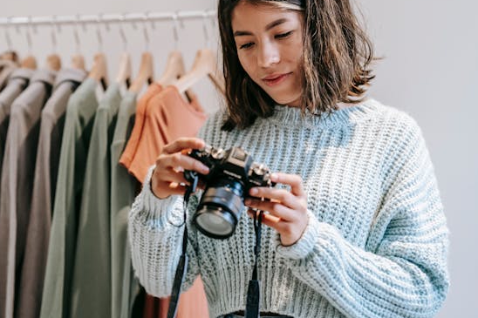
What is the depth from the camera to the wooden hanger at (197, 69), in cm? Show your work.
Edges: (172, 84), (222, 84)
Real span parallel to the image plane ~ 10.5 cm
Span in the image = 222 - 172 = 50 px
Focal length ~ 690 px
Depth = focal length * real span / span in the image = 690 * 10.5 / 50 = 144.9 cm
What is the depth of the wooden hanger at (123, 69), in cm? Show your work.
Edges: (127, 52), (124, 89)
Real span parallel to the image plane ~ 8.0 cm
Span in the image = sqrt((127 - 124)**2 + (89 - 52)**2) = 37 px
Depth = focal length * real span / span in the image = 690 * 8.0 / 37 = 149.2 cm
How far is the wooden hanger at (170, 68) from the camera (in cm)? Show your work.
Edges: (179, 51), (164, 85)
Real span parallel to the image plane ~ 7.9 cm
Span in the image = sqrt((179 - 164)**2 + (85 - 51)**2) = 37 px
Depth = focal length * real span / span in the image = 690 * 7.9 / 37 = 147.3 cm
